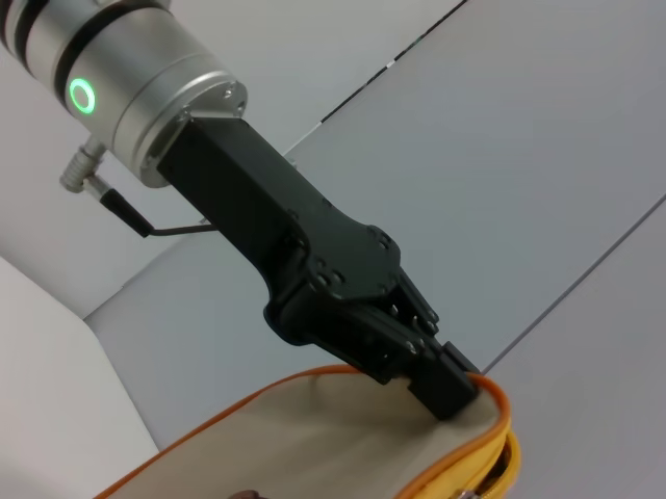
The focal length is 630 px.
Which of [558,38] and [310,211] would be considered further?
[558,38]

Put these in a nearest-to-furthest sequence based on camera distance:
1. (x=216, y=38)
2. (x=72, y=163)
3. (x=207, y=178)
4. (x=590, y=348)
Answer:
(x=207, y=178)
(x=72, y=163)
(x=590, y=348)
(x=216, y=38)

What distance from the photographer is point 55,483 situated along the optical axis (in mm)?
426

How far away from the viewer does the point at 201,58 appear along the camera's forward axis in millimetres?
196

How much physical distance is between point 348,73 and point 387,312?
0.650 metres

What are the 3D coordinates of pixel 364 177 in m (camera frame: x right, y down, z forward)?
(0.029, -0.087, 0.742)

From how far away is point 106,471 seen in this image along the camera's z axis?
1.653 ft

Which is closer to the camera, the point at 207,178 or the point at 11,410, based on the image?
the point at 207,178

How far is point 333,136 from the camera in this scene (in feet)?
2.633

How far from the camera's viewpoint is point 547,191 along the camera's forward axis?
63.6 centimetres

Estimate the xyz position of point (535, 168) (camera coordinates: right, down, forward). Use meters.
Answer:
(0.203, -0.086, 0.658)

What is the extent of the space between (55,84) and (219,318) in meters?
0.518

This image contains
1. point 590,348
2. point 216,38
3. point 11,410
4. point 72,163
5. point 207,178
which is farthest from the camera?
point 216,38

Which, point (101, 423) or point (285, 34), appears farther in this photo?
point (285, 34)

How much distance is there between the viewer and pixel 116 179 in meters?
0.702

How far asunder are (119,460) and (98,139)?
41.2 centimetres

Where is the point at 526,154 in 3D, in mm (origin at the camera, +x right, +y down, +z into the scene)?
(198, -103, 672)

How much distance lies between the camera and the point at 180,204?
30.12 inches

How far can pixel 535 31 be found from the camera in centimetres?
77.3

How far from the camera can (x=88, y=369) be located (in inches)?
25.40

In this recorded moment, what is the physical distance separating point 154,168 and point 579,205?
20.01 inches

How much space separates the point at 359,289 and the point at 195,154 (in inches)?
2.52

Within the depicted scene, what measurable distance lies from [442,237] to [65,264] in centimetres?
42.5
